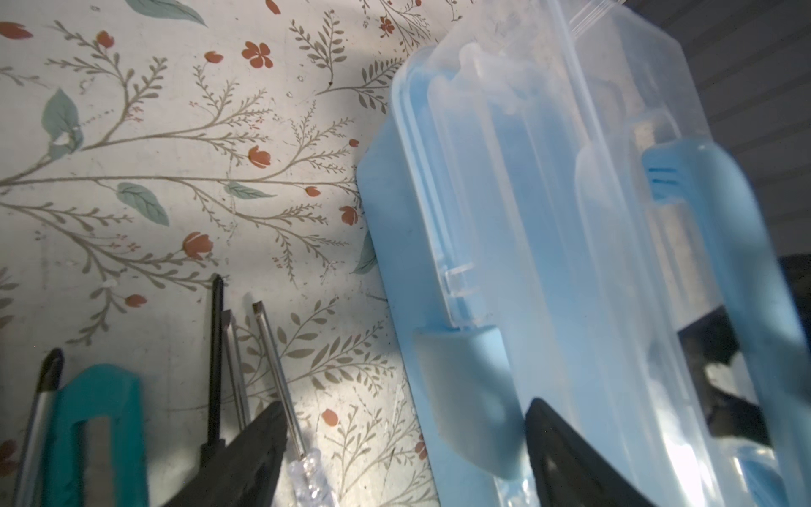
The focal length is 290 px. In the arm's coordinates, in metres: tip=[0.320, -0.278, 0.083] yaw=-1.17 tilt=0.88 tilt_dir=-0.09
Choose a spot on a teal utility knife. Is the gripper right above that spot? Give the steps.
Teal utility knife: at (100, 430)
Spot straight below the gripper: (338, 390)
Offset right in the picture ≈ -0.090 m
Offset up in the picture ≈ -0.004 m
Picture right, in the arm's axes = (cos(yaw), sin(yaw)) = (cos(-1.17), sin(-1.17)) = (0.390, -0.921)
Picture up, in the arm's axes = (-sin(yaw), cos(yaw)) = (0.921, 0.390)
Move = offset right · picture right + offset up · picture up = -0.090 · (0.390, -0.921) + (-0.004) · (0.921, 0.390) = (-0.039, 0.081) m
Goal = tip + move = (0.320, -0.278) + (-0.039, 0.081) = (0.281, -0.197) m
Length of the move = √((-0.039)² + 0.081²) = 0.090 m
Lined up (within 0.02 m)? 0.090 ≥ 0.02, so no
